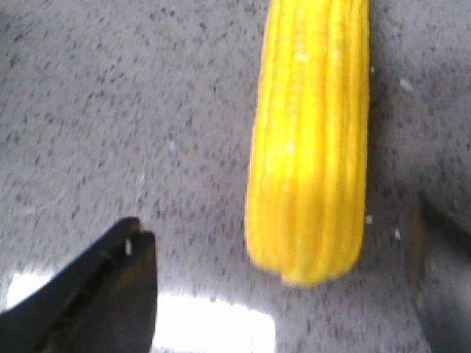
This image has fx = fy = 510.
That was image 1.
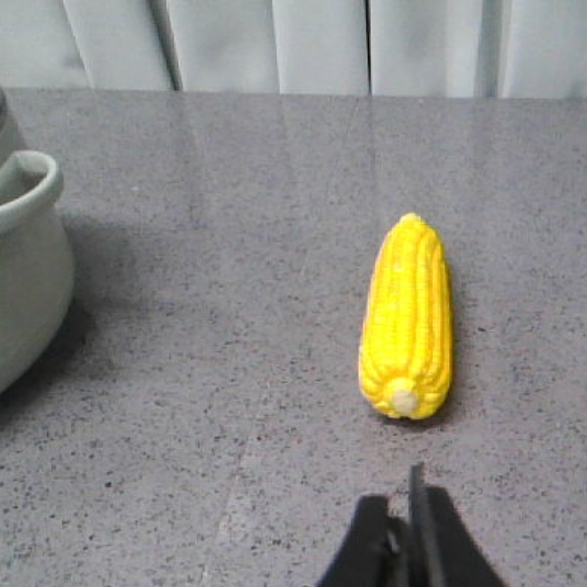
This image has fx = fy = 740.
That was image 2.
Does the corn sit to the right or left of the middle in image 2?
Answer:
right
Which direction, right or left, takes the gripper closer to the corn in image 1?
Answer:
right
